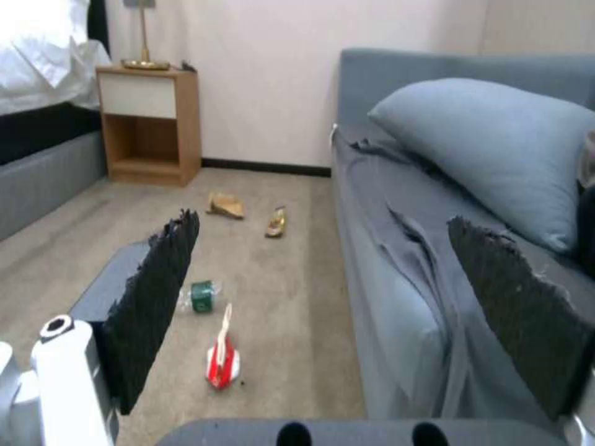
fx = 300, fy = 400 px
- What depth does the camera see the spot at <18, 124> at, in cm? A rough figure will do. Just the number.
= 115
- What depth does the camera see the spot at <170, 377> at, in cm? A rough figure will do. Just the number.
= 70
- What depth does the camera see the spot at <310, 196> at, in cm? A rough figure will do. Just the number.
= 167
- What depth does the camera see the spot at <164, 296> at, in cm? A rough figure will do. Just the number.
= 9
- What depth does the camera see the spot at <524, 107> at, in cm? A rough figure will do. Just the number.
= 75
- What depth does the camera see the spot at <573, 30> at, in cm? A rough figure will do. Just the number.
= 111
